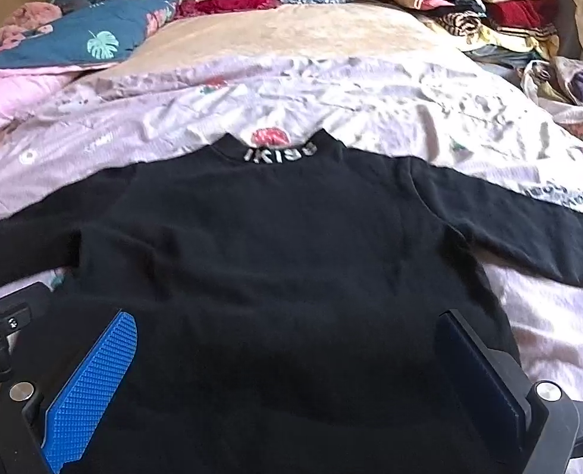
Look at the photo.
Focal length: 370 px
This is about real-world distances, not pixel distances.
Prompt: What's the straight distance from pixel (419, 3) over to pixel (498, 194)?
Response: Approx. 1.400 meters

Prompt: Which object has the greater depth, pixel (542, 130) or pixel (244, 199)?
Response: Pixel (542, 130)

Prompt: How far off is pixel (207, 15) from whoever took this picture?
Response: Approx. 1.391 meters

